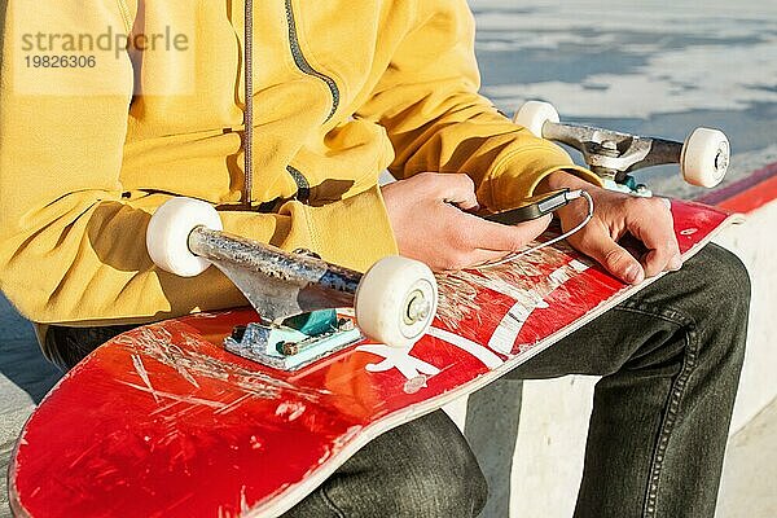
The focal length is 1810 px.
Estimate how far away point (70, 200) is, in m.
1.235
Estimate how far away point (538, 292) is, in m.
1.361
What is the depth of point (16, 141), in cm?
120.4
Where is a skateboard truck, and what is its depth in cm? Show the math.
Pixel: (294, 289)
Endpoints: (146, 242), (424, 330)
Size in pixels = sqrt((424 - 146)^2 + (330 - 242)^2) = 292 px
True size: about 18.5 cm
Depth = focal length * true size / size in pixels = 1810 * 18.5 / 292 = 114.7 cm
